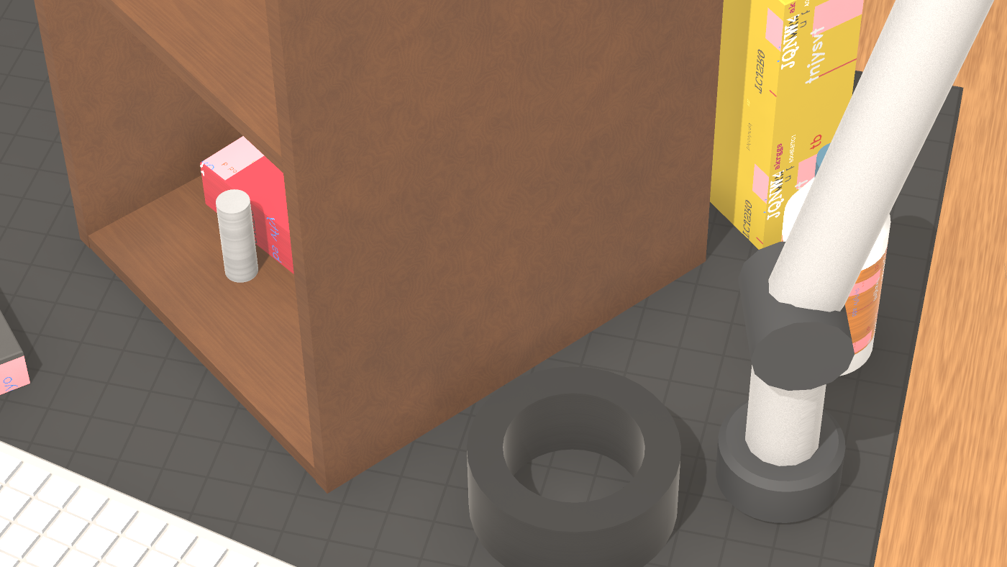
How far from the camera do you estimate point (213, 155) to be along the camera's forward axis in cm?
148.8

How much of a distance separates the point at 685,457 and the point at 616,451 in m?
0.040

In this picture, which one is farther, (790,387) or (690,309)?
(690,309)

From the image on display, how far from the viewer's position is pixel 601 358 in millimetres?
1435

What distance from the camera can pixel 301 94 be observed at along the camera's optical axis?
1.160 metres

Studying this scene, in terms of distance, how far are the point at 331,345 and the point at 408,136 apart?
12.9 cm

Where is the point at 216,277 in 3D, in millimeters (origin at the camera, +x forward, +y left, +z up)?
(1469, 170, 4)

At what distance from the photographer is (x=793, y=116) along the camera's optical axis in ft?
4.663

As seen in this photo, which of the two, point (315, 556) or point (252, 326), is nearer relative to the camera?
point (315, 556)

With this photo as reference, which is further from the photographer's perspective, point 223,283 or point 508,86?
point 223,283

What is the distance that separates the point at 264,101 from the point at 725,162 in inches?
14.24

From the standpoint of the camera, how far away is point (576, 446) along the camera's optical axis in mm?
1386

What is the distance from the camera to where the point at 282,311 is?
1.449 m

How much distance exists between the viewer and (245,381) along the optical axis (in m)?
1.412

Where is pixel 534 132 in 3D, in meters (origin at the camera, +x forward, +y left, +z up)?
(1.298, -0.016, 0.079)

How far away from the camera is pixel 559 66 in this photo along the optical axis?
1.279 meters

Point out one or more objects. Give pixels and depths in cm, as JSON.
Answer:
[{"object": "cylinder", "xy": [237, 235], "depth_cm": 143.7}]

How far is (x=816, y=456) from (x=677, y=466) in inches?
3.10
